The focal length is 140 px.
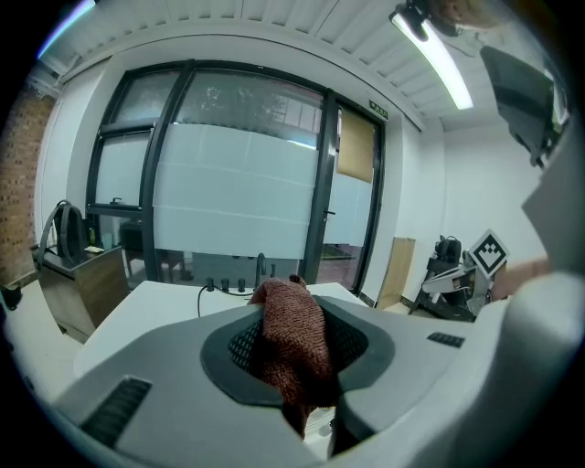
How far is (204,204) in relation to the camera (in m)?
1.068

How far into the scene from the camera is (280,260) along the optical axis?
55.68 inches

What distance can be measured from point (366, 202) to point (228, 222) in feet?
5.310

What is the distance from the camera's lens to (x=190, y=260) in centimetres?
111.5

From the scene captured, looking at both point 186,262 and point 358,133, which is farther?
point 358,133

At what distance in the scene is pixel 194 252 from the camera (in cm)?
111.5

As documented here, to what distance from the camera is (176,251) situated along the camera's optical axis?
3.463 ft

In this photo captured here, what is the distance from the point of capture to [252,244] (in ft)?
4.205

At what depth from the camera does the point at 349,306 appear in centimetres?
7.8

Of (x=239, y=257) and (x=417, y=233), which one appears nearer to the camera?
(x=239, y=257)

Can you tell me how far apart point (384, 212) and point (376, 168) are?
1.983 ft

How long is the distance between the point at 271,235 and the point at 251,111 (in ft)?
4.049

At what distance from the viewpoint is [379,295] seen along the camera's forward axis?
1538mm

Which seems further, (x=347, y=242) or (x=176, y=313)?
(x=347, y=242)

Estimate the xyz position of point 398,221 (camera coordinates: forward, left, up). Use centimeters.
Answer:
(144.1, -127.6, 14.4)

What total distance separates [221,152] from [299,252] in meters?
1.233

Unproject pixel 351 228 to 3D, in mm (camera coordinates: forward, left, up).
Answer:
(1610, -700, 66)

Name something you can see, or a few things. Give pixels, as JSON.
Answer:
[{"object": "reddish-brown knit cloth", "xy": [291, 344]}]
